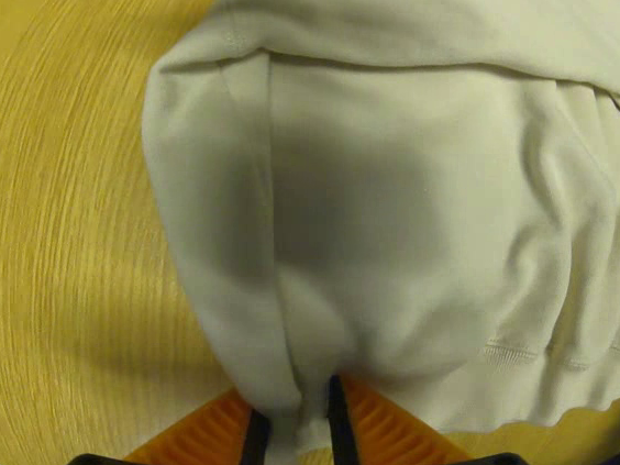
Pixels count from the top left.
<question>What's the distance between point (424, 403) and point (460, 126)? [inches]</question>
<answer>6.1in</answer>
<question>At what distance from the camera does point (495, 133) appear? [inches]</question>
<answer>5.8in</answer>
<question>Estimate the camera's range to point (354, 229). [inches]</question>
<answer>5.7in</answer>
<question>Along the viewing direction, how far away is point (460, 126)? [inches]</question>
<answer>5.7in</answer>
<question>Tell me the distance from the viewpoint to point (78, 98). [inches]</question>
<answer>5.3in</answer>
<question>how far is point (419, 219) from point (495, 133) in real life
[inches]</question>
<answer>2.6in</answer>
